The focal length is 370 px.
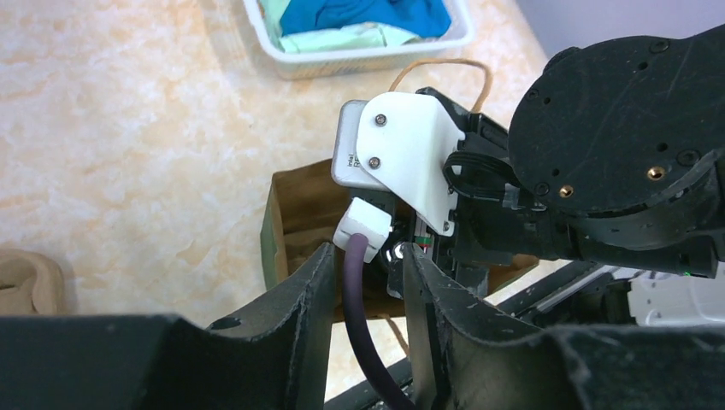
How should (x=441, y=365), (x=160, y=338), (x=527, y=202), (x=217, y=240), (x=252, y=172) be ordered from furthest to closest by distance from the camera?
(x=252, y=172) → (x=217, y=240) → (x=527, y=202) → (x=441, y=365) → (x=160, y=338)

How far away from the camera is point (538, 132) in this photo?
0.125m

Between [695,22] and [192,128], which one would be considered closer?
[192,128]

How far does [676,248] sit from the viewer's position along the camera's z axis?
149 millimetres

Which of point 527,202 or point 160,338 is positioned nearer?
point 160,338

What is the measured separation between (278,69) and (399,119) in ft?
1.421

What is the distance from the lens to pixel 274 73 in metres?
0.589

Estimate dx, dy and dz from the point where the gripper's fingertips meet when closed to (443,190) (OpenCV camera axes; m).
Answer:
(0.038, -0.027, 0.041)

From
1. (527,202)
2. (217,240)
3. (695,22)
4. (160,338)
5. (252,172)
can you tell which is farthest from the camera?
(695,22)

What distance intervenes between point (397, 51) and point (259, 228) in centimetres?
32.6

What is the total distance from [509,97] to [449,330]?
0.748 meters

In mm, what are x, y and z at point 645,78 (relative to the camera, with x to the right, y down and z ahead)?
(80, -37, 106)

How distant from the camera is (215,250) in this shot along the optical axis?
489 millimetres

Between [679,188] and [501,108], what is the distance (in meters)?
0.662

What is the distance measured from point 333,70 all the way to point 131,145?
1.019 ft

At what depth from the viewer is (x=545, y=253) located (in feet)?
0.633

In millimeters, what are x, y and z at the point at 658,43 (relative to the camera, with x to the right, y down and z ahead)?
(84, -47, 105)

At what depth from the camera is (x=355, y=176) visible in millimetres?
169

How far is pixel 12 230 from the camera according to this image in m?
0.428

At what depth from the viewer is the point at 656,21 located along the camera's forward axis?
0.668m

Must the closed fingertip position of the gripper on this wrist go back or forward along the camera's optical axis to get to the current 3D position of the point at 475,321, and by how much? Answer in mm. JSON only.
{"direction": "back", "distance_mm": 75}

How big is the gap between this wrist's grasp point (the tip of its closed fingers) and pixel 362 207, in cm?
2.6

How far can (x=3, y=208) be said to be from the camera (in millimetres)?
432

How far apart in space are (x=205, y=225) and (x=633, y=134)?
0.490 meters

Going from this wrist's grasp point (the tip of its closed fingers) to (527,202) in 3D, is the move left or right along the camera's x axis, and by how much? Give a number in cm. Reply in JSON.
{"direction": "right", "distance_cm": 7.8}

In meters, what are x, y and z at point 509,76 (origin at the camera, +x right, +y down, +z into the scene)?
(0.287, -0.261, 0.746)

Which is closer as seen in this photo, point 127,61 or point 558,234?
point 558,234
